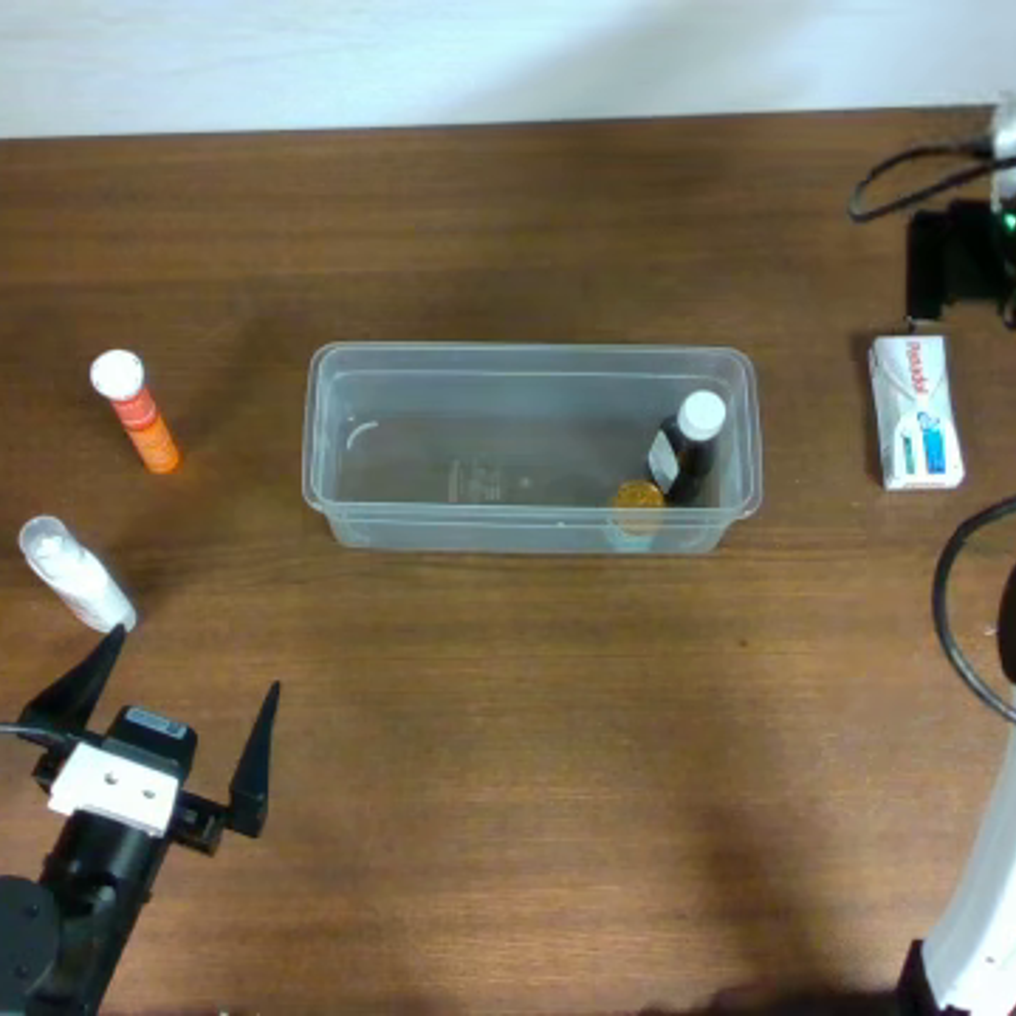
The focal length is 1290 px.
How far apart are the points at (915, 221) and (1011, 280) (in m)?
0.074
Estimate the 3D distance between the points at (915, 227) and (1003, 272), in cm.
6.6
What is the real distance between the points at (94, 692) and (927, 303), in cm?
55.6
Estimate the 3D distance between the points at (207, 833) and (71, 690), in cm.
11.2
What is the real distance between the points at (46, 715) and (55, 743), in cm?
1.7
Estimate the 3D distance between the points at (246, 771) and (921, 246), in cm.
51.5
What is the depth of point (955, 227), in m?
0.780
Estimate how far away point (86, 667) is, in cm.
72.6
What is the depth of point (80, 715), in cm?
75.1
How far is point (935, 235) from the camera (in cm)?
80.1
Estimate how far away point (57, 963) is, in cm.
59.4
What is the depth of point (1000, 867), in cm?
64.0
